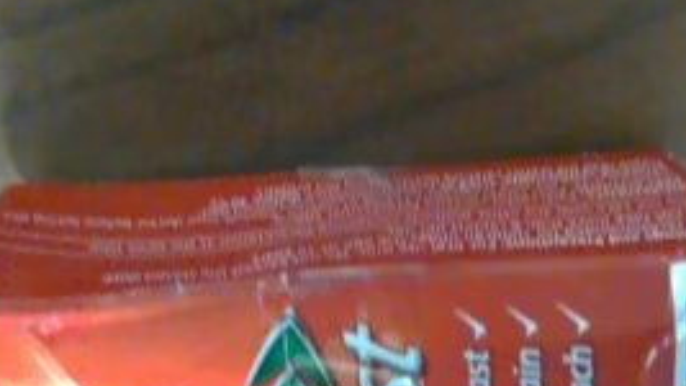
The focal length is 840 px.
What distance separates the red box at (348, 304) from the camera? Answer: I'd say 8.2 centimeters.
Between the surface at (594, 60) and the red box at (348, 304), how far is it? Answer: The distance is about 5.0 centimeters.
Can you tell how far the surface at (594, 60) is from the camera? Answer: It's about 10.8 centimeters away.
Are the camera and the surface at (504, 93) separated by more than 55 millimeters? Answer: Yes
